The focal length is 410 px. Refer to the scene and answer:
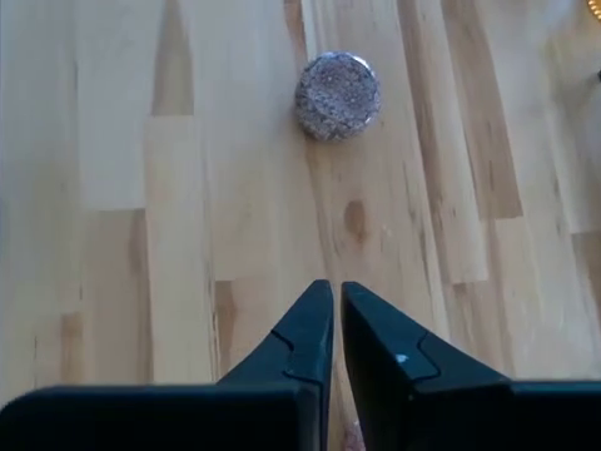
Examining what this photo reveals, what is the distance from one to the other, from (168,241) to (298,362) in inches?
9.76

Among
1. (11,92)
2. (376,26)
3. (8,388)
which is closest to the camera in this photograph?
(8,388)

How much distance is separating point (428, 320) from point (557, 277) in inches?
5.06

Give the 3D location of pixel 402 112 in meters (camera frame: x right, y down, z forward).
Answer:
(0.087, -0.097, 0.345)

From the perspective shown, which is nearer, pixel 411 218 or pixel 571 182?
pixel 411 218

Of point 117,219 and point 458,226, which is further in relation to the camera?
point 458,226

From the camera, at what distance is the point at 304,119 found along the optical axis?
0.299 m

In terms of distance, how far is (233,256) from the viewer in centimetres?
29.9

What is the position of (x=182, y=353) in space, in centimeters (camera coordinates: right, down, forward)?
(-8.2, 8.9, 28.2)

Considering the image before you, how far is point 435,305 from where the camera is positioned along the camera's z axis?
32.2cm

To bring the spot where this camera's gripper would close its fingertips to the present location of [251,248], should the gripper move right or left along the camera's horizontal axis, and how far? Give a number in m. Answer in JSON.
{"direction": "left", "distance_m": 0.048}

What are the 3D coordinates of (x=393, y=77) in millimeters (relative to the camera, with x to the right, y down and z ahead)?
(81, -128, 349)

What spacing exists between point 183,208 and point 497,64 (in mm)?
311

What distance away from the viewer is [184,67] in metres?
0.315

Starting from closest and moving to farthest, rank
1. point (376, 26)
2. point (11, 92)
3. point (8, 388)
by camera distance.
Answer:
point (8, 388), point (11, 92), point (376, 26)

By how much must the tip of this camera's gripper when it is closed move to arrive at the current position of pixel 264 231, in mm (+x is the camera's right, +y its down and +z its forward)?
(-38, -15, 197)

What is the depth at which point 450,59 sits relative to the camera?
1.191 feet

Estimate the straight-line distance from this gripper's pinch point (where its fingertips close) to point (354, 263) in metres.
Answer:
0.209

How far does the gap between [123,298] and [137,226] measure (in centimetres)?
5.1

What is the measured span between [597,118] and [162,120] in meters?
0.399

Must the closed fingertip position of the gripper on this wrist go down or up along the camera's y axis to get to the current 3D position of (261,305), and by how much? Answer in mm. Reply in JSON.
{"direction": "down", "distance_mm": 39}

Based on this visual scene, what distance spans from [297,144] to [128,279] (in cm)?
16.1

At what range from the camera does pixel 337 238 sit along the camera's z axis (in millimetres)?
316

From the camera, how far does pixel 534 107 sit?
37.2 cm

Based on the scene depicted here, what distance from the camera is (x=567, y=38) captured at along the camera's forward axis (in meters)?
0.393

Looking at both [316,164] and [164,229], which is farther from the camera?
[316,164]

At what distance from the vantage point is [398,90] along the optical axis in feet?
1.141
